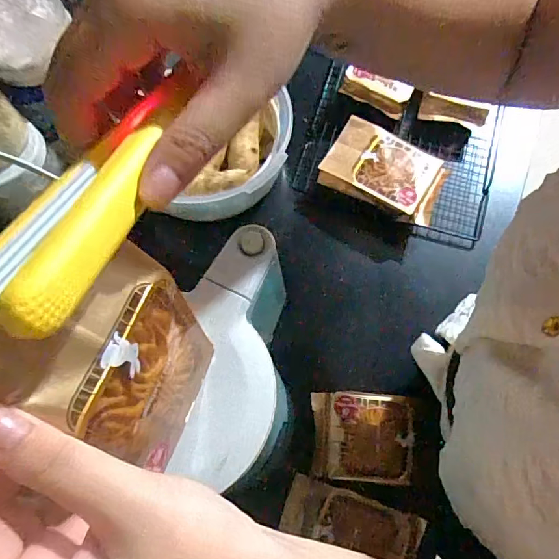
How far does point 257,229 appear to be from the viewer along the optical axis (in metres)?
0.311

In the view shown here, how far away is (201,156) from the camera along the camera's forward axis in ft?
0.597

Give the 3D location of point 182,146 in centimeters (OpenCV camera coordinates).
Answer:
(-3.6, -5.0, 17.8)

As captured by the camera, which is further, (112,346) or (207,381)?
(207,381)

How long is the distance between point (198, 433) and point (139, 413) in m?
0.066

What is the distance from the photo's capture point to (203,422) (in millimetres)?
269

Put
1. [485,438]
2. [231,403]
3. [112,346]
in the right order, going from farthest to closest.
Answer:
[231,403] > [485,438] > [112,346]

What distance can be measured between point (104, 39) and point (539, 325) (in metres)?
0.242

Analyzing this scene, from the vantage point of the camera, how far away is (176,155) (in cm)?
17.8

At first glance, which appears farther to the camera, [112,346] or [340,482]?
[340,482]

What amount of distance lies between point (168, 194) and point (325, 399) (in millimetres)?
362

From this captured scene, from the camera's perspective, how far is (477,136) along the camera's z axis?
0.615m

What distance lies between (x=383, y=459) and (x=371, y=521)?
60 millimetres

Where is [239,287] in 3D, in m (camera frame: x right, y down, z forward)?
(-0.025, 0.006, 0.297)

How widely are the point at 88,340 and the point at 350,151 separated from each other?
0.465m

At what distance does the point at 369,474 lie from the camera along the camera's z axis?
456 millimetres

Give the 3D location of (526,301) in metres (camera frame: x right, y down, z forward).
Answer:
(0.136, 0.012, 0.245)

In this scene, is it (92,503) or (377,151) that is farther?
(377,151)

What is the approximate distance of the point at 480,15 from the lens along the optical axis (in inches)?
11.27

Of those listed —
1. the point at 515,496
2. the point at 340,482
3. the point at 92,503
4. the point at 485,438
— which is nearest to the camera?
the point at 92,503

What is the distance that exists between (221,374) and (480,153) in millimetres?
507

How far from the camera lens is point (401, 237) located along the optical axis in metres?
0.587

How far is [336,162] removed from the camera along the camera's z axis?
572 mm
